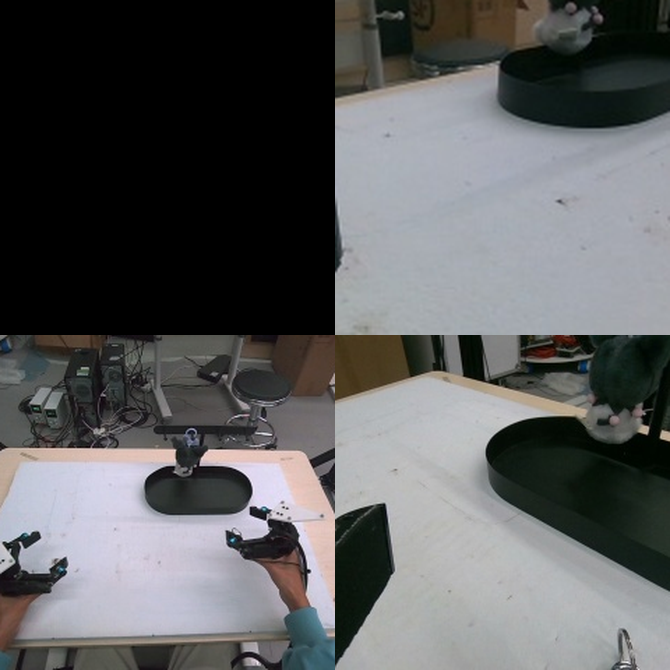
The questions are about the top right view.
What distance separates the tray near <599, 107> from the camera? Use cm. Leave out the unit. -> 35.6
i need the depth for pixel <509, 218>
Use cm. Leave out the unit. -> 24.9
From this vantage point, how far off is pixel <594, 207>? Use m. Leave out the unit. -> 0.258
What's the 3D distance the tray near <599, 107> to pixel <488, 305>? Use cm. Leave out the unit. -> 20.9
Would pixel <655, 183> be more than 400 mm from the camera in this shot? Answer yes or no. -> No.
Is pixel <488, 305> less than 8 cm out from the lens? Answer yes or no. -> No.
